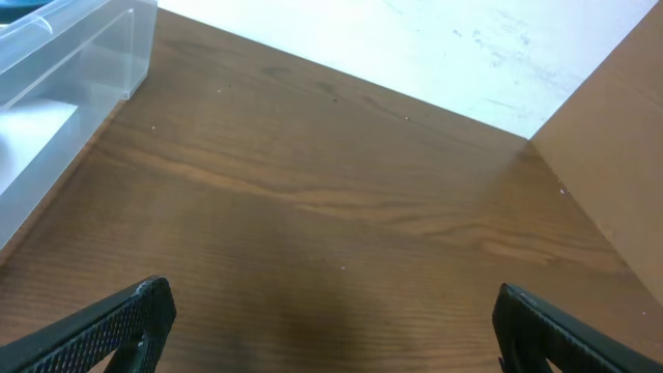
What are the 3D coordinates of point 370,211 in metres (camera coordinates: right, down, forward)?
(0.044, 0.028, 0.354)

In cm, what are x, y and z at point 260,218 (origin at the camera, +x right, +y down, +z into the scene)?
(-6.0, 2.9, 29.6)

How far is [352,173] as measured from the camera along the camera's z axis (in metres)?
0.391

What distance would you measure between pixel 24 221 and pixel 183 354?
0.139m

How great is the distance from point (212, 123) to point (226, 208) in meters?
0.119

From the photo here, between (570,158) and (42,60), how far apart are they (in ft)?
2.365

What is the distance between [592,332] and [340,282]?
0.225 m

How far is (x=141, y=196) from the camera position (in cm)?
26.7

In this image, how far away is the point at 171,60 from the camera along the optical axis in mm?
421

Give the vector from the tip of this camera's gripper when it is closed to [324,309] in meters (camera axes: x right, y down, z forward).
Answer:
(-0.003, 0.060, 0.161)

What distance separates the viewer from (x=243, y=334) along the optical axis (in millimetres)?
222

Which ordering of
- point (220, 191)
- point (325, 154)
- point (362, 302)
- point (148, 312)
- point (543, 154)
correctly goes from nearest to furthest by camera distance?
point (148, 312), point (362, 302), point (220, 191), point (325, 154), point (543, 154)

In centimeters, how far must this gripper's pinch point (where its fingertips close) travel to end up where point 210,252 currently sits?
18.3

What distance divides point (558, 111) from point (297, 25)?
1.704 ft

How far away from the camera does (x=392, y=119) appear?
0.528m

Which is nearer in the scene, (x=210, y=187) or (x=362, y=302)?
(x=362, y=302)

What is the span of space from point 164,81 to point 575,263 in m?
0.553

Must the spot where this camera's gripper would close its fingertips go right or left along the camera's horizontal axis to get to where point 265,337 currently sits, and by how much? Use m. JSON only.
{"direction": "left", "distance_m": 0.042}

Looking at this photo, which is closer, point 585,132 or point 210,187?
point 210,187

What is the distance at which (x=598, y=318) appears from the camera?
0.366 meters

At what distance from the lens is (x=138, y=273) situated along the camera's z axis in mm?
224

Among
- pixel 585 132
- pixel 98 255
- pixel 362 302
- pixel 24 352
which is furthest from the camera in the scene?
pixel 585 132

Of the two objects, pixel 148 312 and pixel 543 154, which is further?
pixel 543 154

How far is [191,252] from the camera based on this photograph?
249 mm

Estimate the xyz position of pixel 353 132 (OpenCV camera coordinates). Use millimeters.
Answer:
(34, -72, 457)

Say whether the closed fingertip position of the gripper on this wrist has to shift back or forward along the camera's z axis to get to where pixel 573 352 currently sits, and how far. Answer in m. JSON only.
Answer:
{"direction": "back", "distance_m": 0.033}

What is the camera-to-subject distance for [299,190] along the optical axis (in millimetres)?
339
